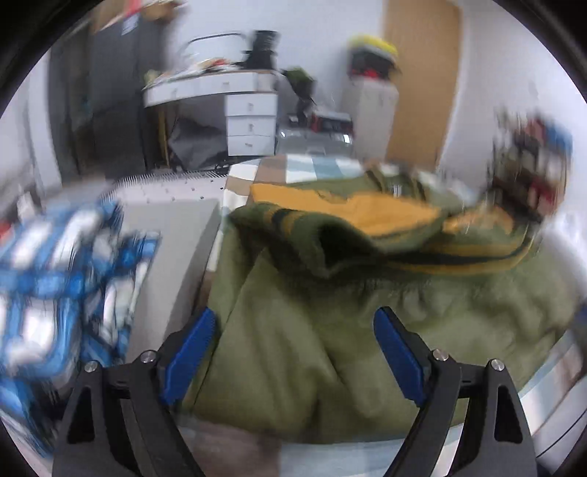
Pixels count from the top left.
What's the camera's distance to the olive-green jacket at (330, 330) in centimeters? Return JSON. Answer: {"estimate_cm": 14.7}
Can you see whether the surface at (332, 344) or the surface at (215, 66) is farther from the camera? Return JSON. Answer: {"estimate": "surface at (215, 66)"}
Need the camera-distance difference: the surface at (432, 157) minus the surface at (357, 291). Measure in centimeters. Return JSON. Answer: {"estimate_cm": 169.6}
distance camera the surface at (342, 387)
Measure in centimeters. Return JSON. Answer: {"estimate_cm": 11.3}
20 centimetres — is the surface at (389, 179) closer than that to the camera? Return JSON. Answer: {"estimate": false}
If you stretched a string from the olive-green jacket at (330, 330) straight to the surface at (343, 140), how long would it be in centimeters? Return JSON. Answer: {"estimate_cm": 126.2}
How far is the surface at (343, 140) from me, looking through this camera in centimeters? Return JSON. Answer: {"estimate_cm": 117.5}
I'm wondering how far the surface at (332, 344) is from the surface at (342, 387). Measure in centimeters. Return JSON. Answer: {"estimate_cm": 3.2}
